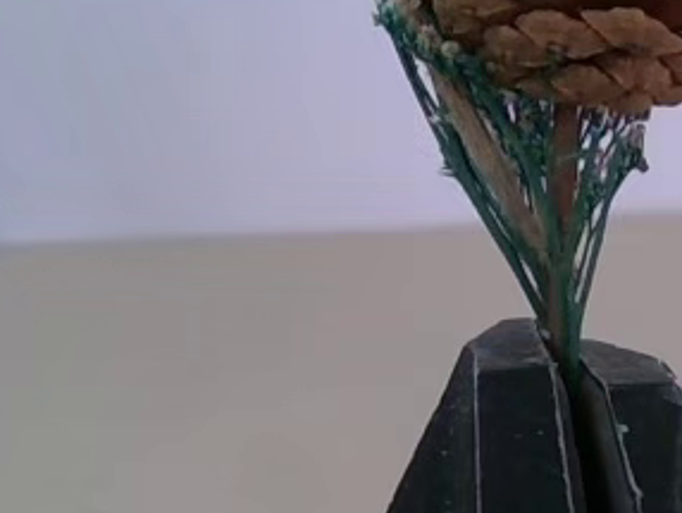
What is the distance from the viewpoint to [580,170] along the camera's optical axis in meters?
0.095

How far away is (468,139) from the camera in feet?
0.329

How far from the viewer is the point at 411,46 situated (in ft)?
0.332

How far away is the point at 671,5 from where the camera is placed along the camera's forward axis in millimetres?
88

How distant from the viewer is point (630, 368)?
8.3 cm

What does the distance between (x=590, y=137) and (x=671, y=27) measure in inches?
0.53

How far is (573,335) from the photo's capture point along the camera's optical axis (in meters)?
0.094

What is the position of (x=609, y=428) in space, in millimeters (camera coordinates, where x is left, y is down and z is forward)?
(-21, 14, 73)

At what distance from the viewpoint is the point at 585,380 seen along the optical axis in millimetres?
83

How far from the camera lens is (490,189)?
0.101 m

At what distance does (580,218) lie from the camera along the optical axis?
0.314 ft

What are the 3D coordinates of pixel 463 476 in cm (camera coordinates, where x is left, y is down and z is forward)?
(-0.9, 1.6, 6.8)

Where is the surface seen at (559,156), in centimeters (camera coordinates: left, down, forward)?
(-2.3, -1.0, 9.6)
